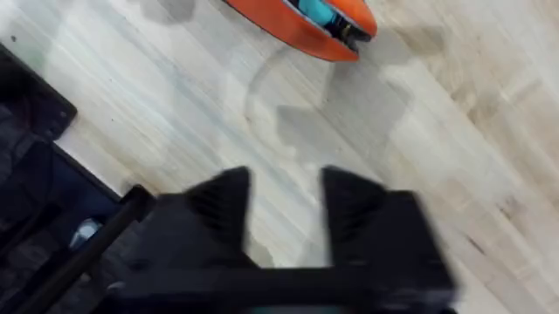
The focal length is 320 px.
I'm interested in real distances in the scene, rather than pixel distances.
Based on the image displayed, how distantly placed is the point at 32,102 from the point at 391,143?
50.1 cm

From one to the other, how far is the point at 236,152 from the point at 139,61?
0.581ft

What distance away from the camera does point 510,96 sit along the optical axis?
1.326ft

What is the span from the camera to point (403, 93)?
1.357 feet

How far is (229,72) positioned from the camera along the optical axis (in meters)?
0.422

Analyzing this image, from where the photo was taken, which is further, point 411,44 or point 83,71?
point 83,71

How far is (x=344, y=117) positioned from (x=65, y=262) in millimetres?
373

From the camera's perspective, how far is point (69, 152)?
0.480 metres

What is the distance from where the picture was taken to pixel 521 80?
1.301 ft

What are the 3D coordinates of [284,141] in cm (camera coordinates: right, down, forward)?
(0.1, -1.5, 44.9)

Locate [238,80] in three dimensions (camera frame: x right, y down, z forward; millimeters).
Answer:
(-59, -95, 425)

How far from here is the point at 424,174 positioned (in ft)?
1.471

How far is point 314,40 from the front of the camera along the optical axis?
0.337m

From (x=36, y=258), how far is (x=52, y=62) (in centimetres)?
173.7

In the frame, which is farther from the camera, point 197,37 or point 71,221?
point 71,221

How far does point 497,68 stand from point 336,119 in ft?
0.671

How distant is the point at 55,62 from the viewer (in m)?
0.435

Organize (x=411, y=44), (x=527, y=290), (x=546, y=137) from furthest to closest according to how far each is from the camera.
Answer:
(x=527, y=290) > (x=546, y=137) > (x=411, y=44)

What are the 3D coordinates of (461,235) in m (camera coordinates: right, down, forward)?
(0.266, 0.124, 0.477)

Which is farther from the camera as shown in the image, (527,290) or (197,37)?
(527,290)

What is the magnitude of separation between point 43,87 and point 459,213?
614 mm

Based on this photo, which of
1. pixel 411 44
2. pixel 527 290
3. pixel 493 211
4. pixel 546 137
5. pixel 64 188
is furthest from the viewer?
pixel 64 188

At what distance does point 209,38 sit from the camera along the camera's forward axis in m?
0.409
